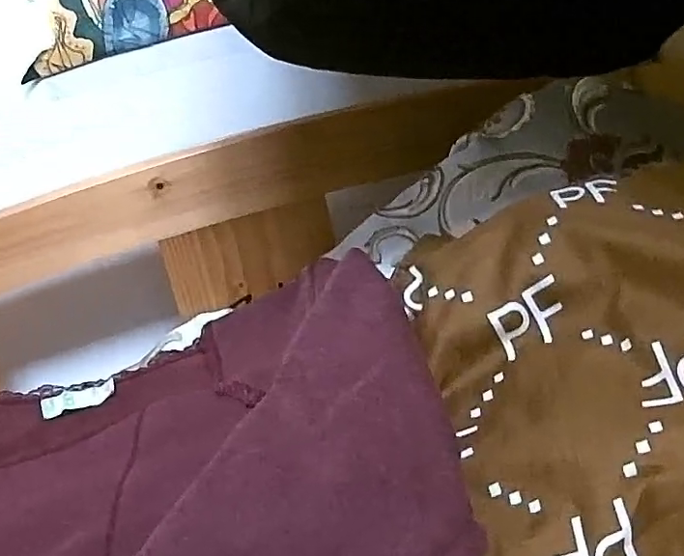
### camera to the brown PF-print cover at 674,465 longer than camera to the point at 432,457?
no

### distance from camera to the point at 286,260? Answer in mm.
It's roughly 511 millimeters from the lens.

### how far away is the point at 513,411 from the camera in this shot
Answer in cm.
Somewhere near 27.2 centimeters.

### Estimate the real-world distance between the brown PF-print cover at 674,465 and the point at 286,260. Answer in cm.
33.7 centimeters

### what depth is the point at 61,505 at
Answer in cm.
It's about 30.8 centimeters away.

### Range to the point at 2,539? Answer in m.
Its depth is about 0.299 meters.

